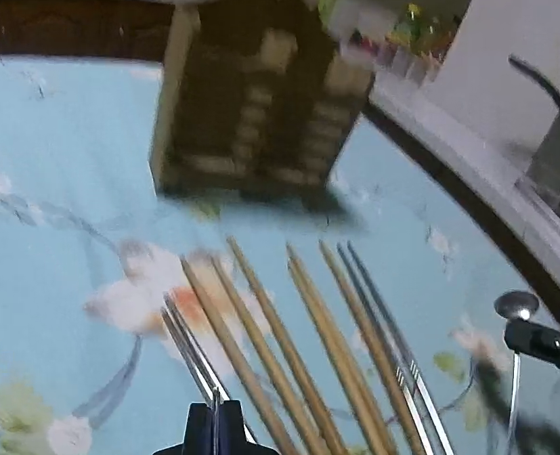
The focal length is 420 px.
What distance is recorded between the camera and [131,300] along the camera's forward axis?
22.3 cm

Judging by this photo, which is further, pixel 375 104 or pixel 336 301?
pixel 375 104

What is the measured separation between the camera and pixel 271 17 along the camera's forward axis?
0.32 m

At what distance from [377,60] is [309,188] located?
1.00 metres

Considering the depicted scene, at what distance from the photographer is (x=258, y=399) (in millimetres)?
202

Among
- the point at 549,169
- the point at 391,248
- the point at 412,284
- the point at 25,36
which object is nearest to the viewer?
the point at 412,284

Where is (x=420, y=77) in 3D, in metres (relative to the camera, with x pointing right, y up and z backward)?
(0.404, 0.432, -1.086)

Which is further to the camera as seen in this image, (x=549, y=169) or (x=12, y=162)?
(x=549, y=169)

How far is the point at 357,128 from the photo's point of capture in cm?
65.9

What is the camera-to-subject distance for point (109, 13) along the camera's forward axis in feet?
3.52

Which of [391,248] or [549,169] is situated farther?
[549,169]

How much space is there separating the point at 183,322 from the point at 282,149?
6.59 inches

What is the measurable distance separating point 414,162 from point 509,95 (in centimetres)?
42.9

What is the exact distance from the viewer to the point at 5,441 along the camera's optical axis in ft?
0.43

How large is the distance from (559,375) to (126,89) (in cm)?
58.9

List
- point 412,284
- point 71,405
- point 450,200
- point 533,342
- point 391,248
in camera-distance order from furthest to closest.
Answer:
1. point 450,200
2. point 391,248
3. point 412,284
4. point 533,342
5. point 71,405

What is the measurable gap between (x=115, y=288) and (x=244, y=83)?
0.16 m

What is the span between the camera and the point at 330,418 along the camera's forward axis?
8.16 inches

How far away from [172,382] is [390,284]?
210mm

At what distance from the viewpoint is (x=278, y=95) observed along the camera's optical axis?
29.7cm

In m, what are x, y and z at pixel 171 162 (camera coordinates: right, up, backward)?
(-0.079, 0.050, -0.303)

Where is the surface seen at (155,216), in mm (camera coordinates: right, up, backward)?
(-89, 9, -292)

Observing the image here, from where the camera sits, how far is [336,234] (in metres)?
0.37
